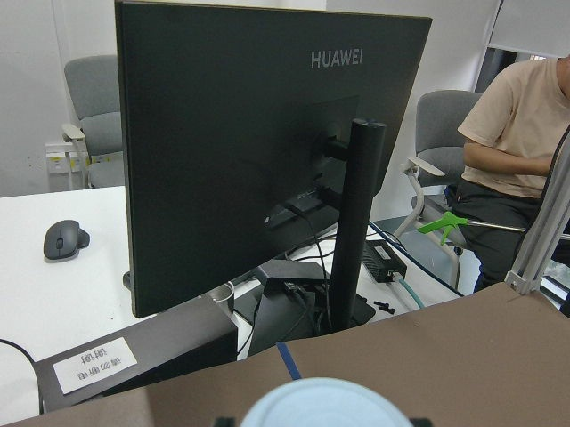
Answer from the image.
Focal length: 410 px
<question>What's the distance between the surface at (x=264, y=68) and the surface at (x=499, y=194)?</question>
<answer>139.4 centimetres</answer>
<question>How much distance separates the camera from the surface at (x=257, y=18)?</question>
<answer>37.9 centimetres</answer>
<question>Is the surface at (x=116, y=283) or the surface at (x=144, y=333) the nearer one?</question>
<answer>the surface at (x=144, y=333)</answer>
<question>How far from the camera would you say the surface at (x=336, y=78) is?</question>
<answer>50.0 centimetres</answer>
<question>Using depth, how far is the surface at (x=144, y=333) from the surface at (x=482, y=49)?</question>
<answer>213.1 centimetres</answer>
